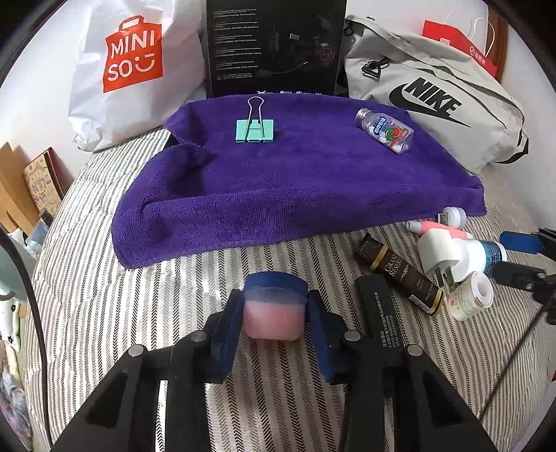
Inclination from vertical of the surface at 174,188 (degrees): 22 degrees
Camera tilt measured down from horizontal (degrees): 52 degrees
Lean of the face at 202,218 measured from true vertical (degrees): 13 degrees
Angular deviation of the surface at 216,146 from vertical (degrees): 87 degrees
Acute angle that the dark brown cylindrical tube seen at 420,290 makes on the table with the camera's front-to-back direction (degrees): 50 degrees
